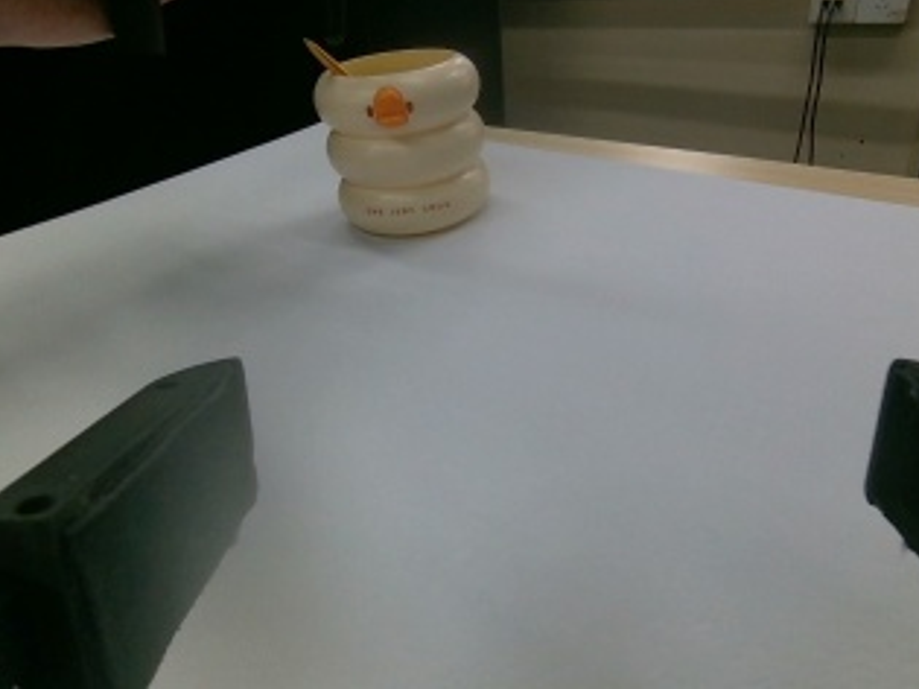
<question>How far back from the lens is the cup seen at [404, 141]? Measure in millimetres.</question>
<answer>372 millimetres</answer>
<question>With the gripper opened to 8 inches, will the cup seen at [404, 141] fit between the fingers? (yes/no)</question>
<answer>yes</answer>
